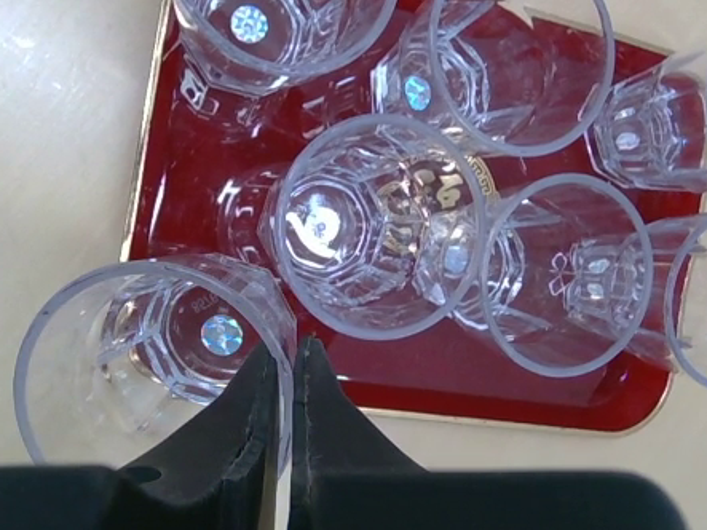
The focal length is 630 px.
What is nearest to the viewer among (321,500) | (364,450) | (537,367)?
(321,500)

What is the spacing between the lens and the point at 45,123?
0.213 meters

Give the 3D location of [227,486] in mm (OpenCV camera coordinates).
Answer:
(-13, 23, 65)

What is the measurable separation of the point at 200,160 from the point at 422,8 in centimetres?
9.3

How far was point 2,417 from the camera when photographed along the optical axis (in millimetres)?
214

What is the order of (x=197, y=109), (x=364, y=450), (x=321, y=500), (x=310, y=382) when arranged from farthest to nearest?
(x=197, y=109), (x=310, y=382), (x=364, y=450), (x=321, y=500)

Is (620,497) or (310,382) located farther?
(310,382)

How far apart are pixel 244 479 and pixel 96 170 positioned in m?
0.180

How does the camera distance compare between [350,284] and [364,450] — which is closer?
[364,450]

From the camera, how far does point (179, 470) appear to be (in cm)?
7.4

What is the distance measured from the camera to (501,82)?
247mm

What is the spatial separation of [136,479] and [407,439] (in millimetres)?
209

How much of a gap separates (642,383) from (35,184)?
0.870 feet

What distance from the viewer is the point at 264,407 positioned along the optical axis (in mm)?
99

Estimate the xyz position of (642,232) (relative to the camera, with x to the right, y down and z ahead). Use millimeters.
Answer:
(93, -10, 209)

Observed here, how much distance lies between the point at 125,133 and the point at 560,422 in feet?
0.699

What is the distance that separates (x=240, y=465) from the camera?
0.077 meters

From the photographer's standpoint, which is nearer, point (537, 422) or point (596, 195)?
point (596, 195)

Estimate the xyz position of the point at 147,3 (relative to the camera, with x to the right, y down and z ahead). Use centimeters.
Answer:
(-7.4, -9.4, 22.2)

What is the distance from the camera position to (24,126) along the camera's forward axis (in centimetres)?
21.1

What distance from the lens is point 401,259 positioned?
0.760 feet

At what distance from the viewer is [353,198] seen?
0.233 meters

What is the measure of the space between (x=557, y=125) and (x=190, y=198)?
129mm
